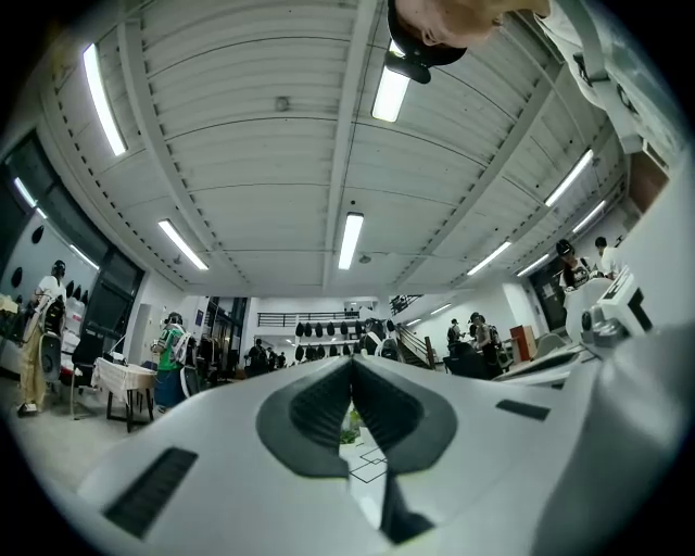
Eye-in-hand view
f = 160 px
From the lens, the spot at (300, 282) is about 373.4 centimetres away.
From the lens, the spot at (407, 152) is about 144.2 centimetres away.
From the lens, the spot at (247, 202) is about 176.9 centimetres away.
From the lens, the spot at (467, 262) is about 352.0 centimetres away.
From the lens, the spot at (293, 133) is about 119.0 centimetres away.
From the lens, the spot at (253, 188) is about 162.0 centimetres away.
